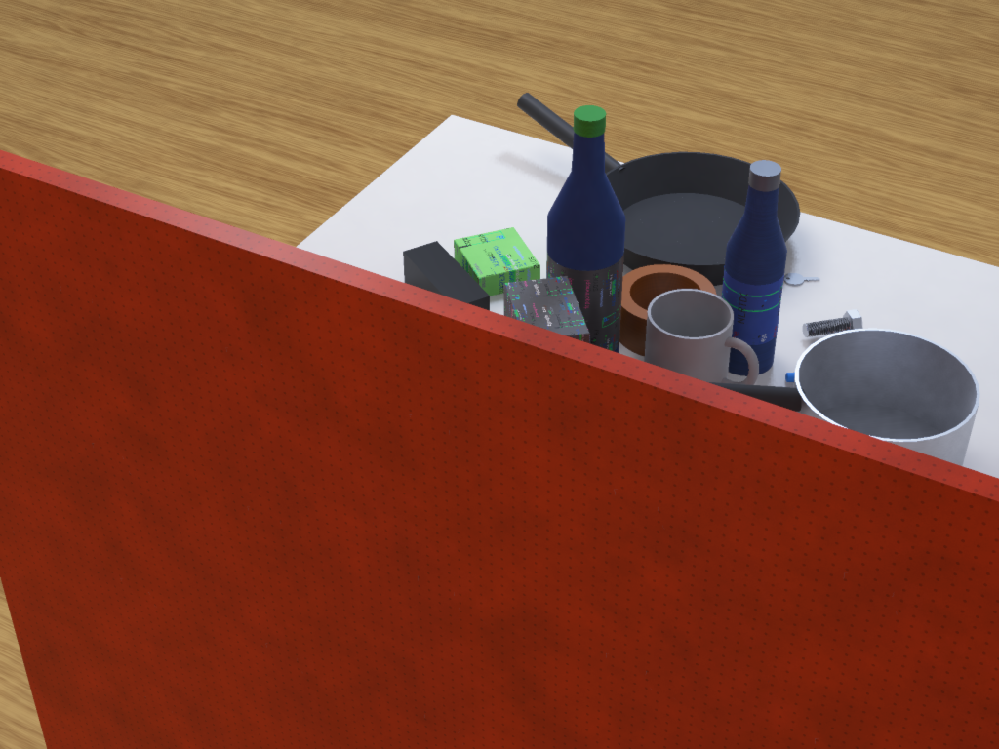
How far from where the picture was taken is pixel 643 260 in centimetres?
180.3

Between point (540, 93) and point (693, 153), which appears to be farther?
point (540, 93)

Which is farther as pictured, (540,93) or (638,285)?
(540,93)

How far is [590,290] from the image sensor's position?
1598 millimetres

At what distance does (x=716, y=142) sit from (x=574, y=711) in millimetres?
2440

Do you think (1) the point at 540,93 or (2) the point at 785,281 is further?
(1) the point at 540,93

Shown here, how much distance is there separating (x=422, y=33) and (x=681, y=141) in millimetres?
777

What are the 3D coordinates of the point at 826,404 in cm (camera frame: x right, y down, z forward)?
(32.7, 3.0, 164.3)

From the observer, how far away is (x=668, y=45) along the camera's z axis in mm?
3907

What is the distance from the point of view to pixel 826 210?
3.335 metres

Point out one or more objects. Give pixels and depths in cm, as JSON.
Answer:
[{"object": "bolt", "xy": [834, 325], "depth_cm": 173.6}, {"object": "mug", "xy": [695, 322], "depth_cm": 168.4}]

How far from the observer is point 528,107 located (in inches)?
79.00

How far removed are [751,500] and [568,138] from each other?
996mm

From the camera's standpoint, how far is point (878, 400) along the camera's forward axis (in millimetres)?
1648

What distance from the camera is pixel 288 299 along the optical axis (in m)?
1.168

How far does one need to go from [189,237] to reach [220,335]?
0.277 ft

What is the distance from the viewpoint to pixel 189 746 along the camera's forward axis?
1.609 m

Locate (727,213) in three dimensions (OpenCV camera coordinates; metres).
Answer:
(0.268, -0.190, 1.933)
